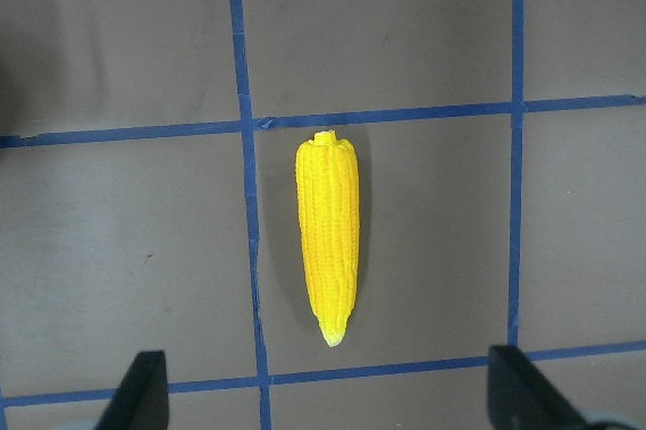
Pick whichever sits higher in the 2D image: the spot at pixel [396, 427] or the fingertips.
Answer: the fingertips
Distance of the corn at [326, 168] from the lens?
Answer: 42.4 centimetres
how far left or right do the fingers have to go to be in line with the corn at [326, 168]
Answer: right by 1.9 centimetres
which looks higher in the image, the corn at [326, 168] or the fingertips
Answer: the corn at [326, 168]
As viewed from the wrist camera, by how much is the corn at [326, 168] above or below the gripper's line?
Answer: up by 3.2 centimetres
